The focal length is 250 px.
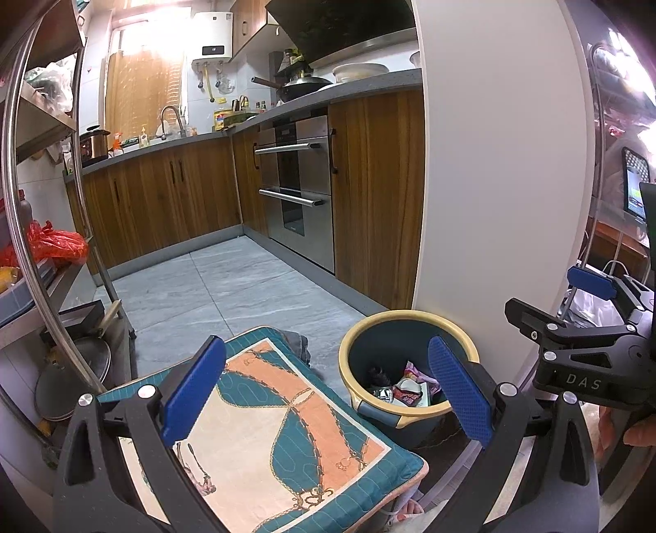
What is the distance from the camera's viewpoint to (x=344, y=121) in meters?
0.68

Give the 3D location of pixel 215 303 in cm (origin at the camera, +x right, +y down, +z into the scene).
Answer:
(-49.4, 15.5, 106.3)

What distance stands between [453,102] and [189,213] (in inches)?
65.66

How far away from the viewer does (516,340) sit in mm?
361

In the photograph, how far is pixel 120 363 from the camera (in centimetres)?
55.9

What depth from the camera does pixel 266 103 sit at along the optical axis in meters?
1.80

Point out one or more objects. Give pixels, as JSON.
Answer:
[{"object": "metal rack", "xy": [22, 235]}]

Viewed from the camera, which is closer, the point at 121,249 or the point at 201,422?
the point at 201,422

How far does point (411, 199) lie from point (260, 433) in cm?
60.8

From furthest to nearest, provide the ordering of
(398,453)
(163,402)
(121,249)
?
(121,249), (398,453), (163,402)

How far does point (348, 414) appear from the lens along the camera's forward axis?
347 mm

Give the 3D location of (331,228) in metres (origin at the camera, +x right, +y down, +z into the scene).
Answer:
(0.024, -0.150, 0.926)

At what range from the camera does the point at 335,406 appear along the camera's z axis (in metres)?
0.36

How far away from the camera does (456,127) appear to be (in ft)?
1.12

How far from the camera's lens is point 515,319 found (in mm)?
133

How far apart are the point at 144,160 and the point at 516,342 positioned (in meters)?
1.91

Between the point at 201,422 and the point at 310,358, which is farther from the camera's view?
the point at 310,358

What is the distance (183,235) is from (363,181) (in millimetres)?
1379
